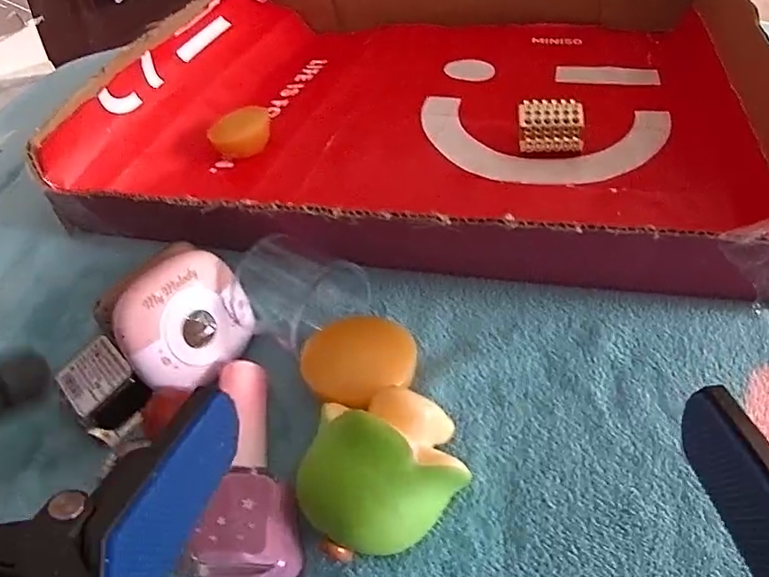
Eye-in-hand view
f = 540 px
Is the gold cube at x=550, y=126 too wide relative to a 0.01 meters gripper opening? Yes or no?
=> Yes
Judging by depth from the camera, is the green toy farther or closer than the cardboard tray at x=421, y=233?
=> Closer
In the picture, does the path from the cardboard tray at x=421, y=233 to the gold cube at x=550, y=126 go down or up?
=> Up
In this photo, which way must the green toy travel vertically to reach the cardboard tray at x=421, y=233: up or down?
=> Up
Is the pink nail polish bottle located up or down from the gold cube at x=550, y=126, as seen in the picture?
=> Down
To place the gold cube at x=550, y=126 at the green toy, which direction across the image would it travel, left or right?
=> Left
